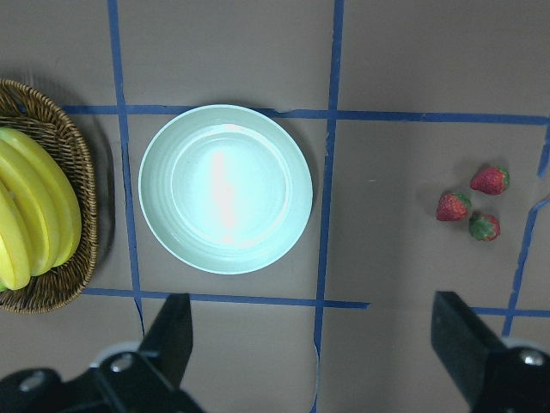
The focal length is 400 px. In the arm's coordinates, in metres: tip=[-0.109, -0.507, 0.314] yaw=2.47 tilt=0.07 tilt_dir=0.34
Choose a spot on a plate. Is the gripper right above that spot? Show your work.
Plate: at (226, 191)
Spot straight below the gripper: (308, 169)
Error right in the image ≈ -0.095 m
Error up in the image ≈ -0.028 m
Image right, in the arm's axes = (cos(yaw), sin(yaw)) = (cos(2.47), sin(2.47)) = (-0.783, 0.622)
Image up, in the arm's axes = (-sin(yaw), cos(yaw)) = (-0.622, -0.783)
Move = error right · image right + error up · image up = -0.095 · (-0.783, 0.622) + (-0.028) · (-0.622, -0.783) = (0.092, -0.037) m
Target = tip + move = (-0.109, -0.507) + (0.092, -0.037) = (-0.017, -0.544) m
Length of the move = √(0.092² + (-0.037)²) = 0.099 m
Lined up (within 0.02 m)? 0.099 ≥ 0.02, so no
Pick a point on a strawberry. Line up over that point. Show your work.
Strawberry: at (491, 181)
Spot straight below the gripper: (308, 169)
Error right in the image ≈ 0.196 m
Error up in the image ≈ -0.012 m
Image right, in the arm's axes = (cos(yaw), sin(yaw)) = (cos(2.47), sin(2.47)) = (-0.783, 0.622)
Image up, in the arm's axes = (-sin(yaw), cos(yaw)) = (-0.622, -0.783)
Move = error right · image right + error up · image up = 0.196 · (-0.783, 0.622) + (-0.012) · (-0.622, -0.783) = (-0.146, 0.131) m
Target = tip + move = (-0.109, -0.507) + (-0.146, 0.131) = (-0.255, -0.376) m
Length of the move = √((-0.146)² + 0.131²) = 0.196 m
Lined up already (within 0.02 m)? 0.196 ≥ 0.02, so no
